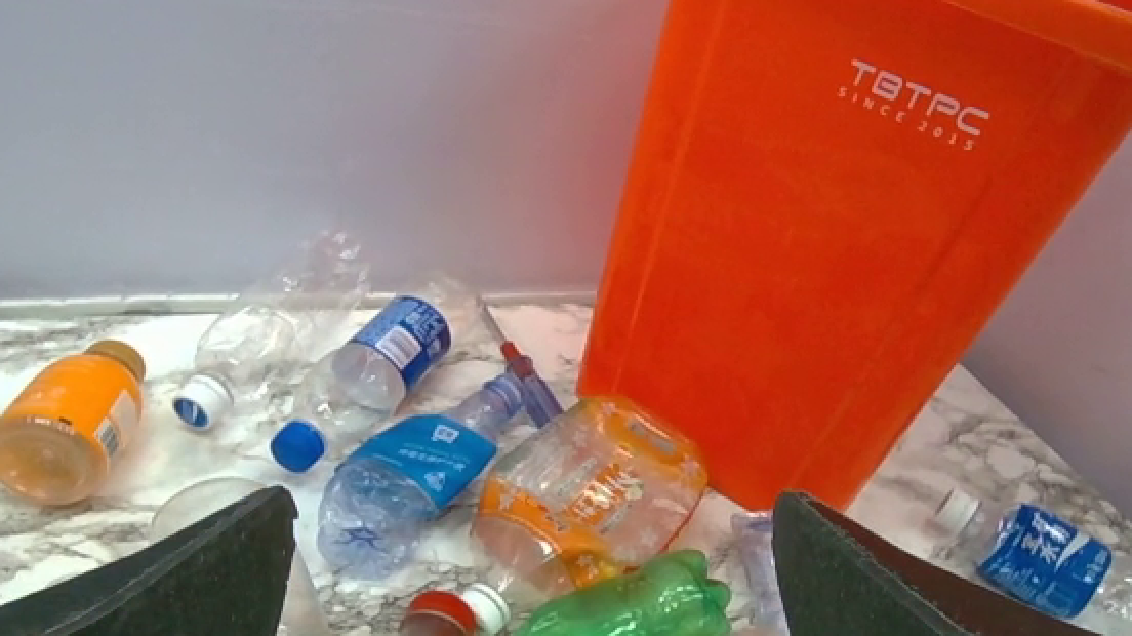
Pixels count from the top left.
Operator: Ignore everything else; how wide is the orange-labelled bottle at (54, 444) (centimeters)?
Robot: About 6.3 centimeters across.
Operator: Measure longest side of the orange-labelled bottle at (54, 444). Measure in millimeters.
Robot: Around 117 millimeters long.
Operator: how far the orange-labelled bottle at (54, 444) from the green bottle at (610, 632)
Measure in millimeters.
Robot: Around 327 millimeters, point to point.
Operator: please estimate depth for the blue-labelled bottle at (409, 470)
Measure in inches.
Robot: 19.7 inches from the camera.
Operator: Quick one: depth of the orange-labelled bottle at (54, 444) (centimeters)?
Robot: The orange-labelled bottle at (54, 444) sits about 44.5 centimeters away.
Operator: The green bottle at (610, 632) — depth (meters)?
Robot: Somewhere near 0.440 meters.
